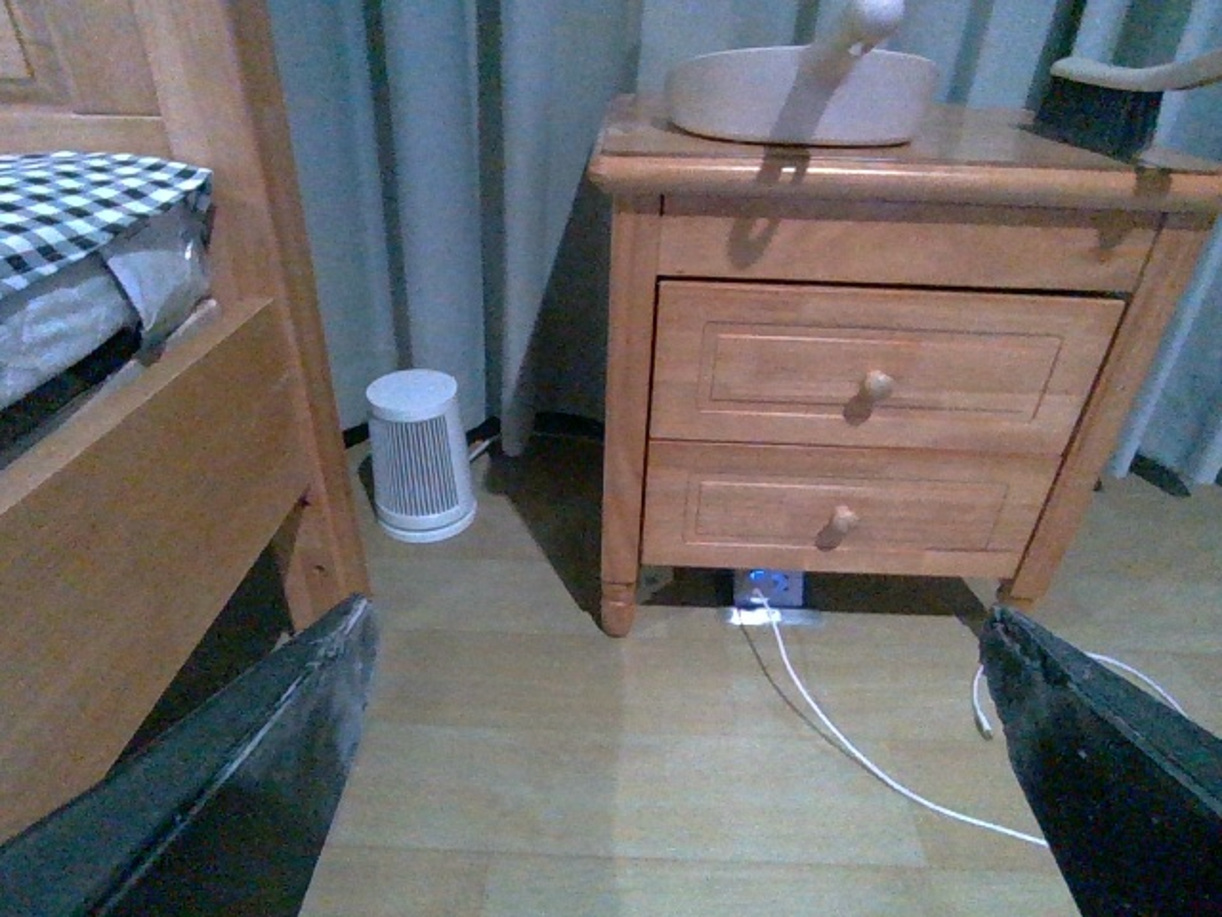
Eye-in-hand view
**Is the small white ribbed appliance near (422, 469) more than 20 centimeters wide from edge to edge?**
No

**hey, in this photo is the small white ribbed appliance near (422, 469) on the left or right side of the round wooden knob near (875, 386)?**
Left

